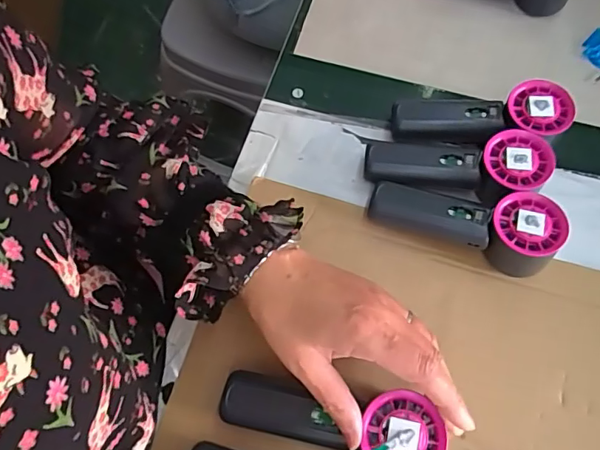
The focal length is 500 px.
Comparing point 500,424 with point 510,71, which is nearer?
point 500,424

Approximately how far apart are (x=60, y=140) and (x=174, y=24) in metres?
0.593

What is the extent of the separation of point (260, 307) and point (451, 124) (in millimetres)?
246

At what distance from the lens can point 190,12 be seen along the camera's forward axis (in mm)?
819

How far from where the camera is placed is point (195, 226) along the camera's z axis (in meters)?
0.338

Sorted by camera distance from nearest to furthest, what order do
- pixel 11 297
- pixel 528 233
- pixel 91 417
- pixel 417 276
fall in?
pixel 11 297 < pixel 91 417 < pixel 528 233 < pixel 417 276

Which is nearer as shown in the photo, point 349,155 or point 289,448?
point 289,448

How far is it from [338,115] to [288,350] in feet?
0.810

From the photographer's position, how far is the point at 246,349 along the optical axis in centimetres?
40.1

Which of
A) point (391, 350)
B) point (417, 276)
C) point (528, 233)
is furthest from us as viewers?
point (417, 276)

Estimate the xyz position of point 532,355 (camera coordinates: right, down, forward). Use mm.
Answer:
(193, 108, 404)

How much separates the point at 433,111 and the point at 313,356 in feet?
0.828

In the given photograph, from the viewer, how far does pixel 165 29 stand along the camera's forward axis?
0.843 meters

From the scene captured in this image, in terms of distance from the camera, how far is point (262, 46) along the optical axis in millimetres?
805

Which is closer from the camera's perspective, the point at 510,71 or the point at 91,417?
the point at 91,417

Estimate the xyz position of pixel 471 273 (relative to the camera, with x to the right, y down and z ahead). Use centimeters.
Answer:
(14.9, 4.2, 42.3)

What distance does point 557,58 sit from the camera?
503 millimetres

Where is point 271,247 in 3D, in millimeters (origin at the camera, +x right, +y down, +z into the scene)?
(-18, 15, 331)

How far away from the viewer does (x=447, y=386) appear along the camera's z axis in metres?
0.304

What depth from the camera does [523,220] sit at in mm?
382

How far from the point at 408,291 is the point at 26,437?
29.5 cm

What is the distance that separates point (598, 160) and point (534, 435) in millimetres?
262

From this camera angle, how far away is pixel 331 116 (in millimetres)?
480
